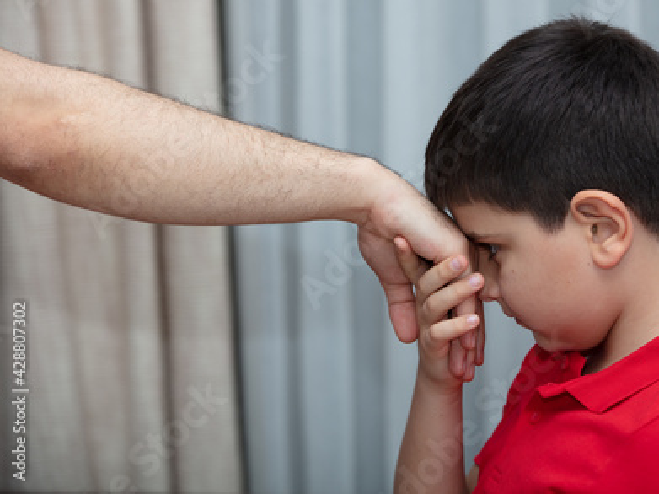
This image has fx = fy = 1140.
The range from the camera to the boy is 31.6in.
